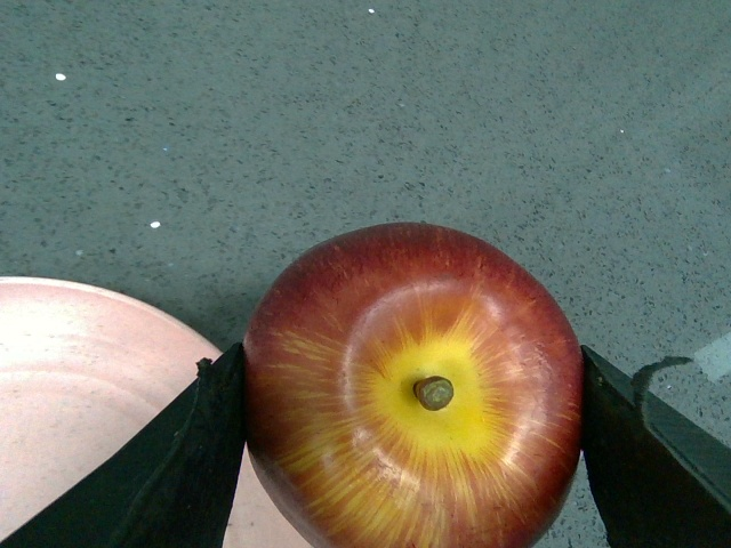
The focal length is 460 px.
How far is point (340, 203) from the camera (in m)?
0.246
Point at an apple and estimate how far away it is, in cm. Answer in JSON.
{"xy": [415, 370], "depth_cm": 8.5}
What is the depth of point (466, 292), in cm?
8.8
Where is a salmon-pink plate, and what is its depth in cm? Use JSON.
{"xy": [95, 360], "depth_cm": 17.5}
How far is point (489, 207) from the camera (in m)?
0.266
